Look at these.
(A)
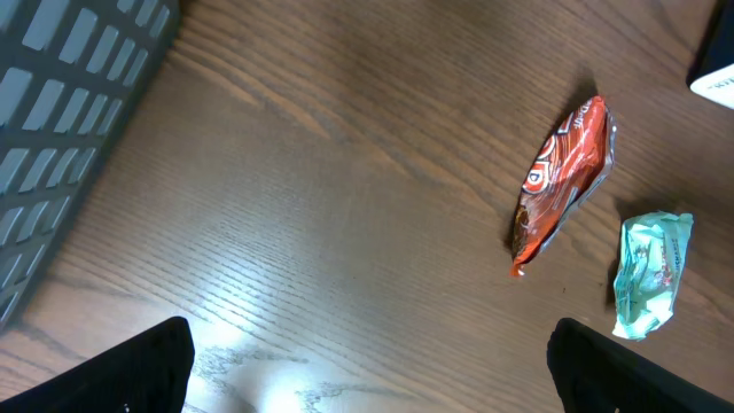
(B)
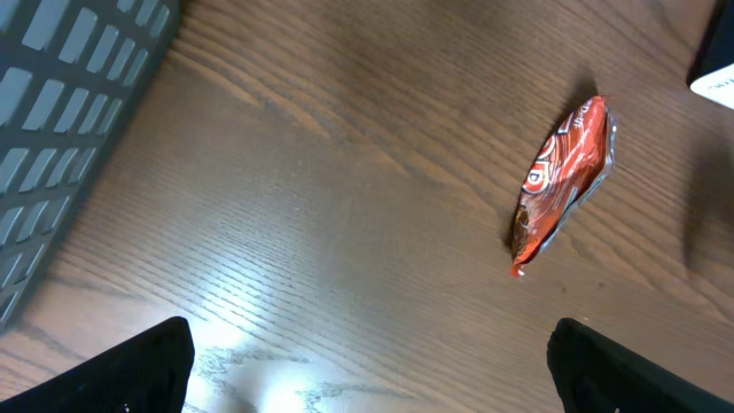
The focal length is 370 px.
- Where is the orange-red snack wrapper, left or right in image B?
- Right
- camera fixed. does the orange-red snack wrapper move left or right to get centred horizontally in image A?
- Left
